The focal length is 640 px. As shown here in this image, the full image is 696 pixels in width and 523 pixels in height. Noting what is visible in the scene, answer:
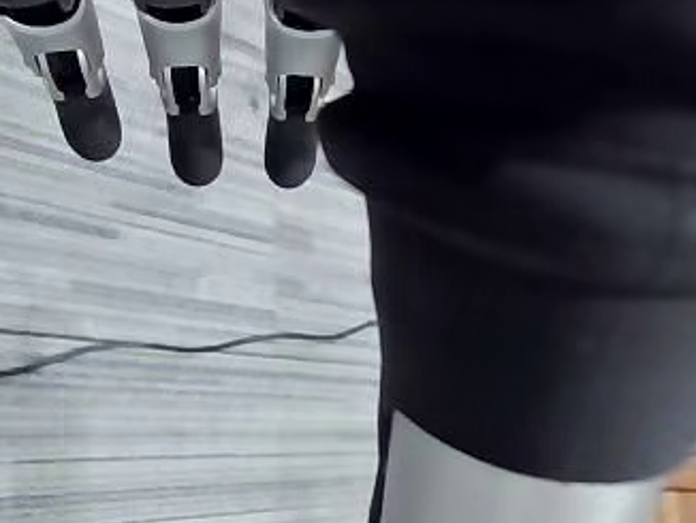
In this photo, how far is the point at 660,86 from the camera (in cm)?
5.5

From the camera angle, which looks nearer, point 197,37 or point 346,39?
point 346,39

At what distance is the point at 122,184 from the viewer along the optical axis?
2.060ft

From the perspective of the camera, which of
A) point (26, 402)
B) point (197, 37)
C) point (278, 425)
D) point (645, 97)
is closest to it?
point (645, 97)

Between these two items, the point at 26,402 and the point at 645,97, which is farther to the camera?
the point at 26,402

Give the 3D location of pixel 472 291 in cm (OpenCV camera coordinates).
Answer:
(1.2, 0.3, 6.4)

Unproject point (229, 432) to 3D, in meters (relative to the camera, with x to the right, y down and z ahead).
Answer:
(-0.124, 0.178, 0.665)

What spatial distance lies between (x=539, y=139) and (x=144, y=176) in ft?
2.086

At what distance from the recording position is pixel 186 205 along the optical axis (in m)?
0.675

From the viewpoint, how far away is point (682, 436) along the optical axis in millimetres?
73

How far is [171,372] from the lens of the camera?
63.3 centimetres

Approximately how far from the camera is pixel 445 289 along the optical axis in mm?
66

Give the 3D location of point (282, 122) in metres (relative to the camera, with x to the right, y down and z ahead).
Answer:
(-0.018, -0.037, 0.174)

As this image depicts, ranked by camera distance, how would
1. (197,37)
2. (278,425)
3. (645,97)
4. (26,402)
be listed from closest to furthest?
(645,97) < (197,37) < (26,402) < (278,425)

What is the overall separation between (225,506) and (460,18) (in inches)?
26.19

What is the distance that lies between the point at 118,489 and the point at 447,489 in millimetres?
580

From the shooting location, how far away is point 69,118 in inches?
6.52

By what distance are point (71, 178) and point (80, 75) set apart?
1.591ft

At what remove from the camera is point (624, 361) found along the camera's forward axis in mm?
65

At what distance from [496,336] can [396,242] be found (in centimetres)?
1.4

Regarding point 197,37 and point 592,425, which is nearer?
point 592,425

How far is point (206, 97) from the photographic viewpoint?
168 mm

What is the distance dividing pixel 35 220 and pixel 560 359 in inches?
22.88
